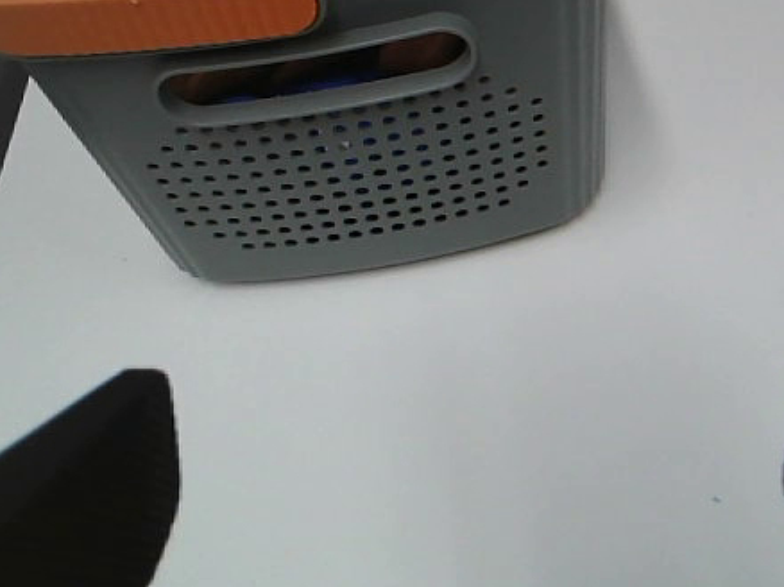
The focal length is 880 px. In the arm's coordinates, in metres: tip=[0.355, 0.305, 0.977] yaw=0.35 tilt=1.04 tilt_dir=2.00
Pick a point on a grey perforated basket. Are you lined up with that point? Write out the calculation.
Grey perforated basket: pixel (376, 172)
Where the gripper would land, going straight down: below the picture
Gap right in the picture ≈ -0.066 m
Gap up in the picture ≈ 0.198 m
Picture right, in the arm's axes = (cos(yaw), sin(yaw)) = (cos(0.35), sin(0.35)) = (0.939, 0.343)
Picture up, in the arm's axes = (-sin(yaw), cos(yaw)) = (-0.343, 0.939)
Move = gap right × picture right + gap up × picture up = -0.066 × (0.939, 0.343) + 0.198 × (-0.343, 0.939) = (-0.130, 0.163) m
Target = tip + move = (0.355, 0.305) + (-0.130, 0.163) = (0.225, 0.468) m
Distance to move = √((-0.130)² + 0.163²) = 0.208 m
Lined up (within 0.02 m)? 0.208 ≥ 0.02, so no
